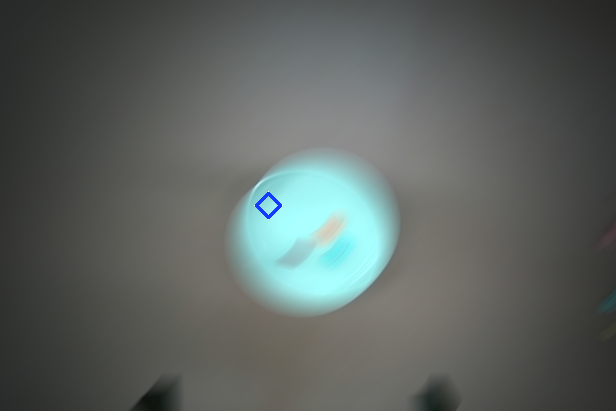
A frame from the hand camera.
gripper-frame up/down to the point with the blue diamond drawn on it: 0.069 m up
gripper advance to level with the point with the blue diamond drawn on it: 0.392 m
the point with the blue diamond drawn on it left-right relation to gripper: left
